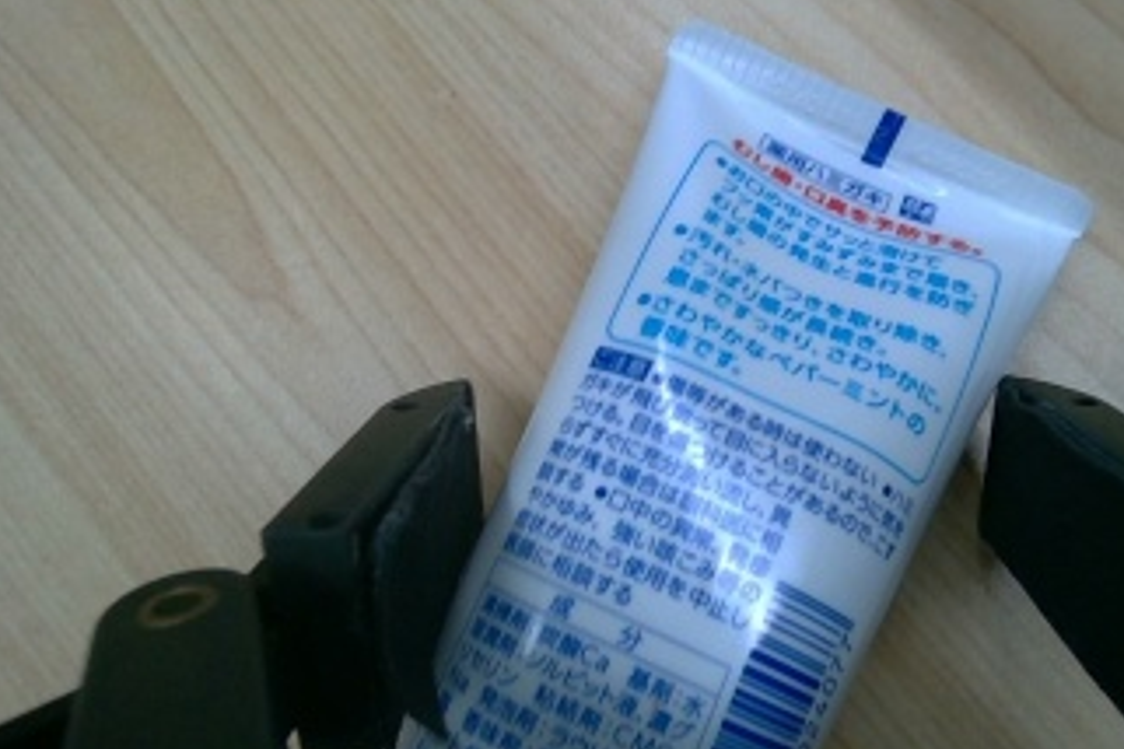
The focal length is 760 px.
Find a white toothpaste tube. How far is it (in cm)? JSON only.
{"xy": [831, 257], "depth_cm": 9.6}
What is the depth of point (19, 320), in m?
0.110
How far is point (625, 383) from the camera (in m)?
0.091
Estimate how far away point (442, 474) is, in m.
0.077
